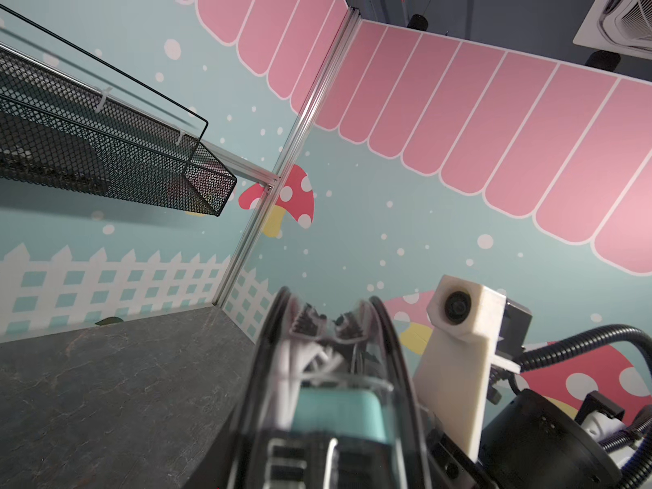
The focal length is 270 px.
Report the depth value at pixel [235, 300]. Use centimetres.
92.3 centimetres

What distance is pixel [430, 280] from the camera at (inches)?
26.5 inches

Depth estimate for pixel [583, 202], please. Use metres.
0.565 metres

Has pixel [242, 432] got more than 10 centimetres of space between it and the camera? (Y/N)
N

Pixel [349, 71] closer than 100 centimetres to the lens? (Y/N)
Y

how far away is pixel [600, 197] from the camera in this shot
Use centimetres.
55.5 centimetres

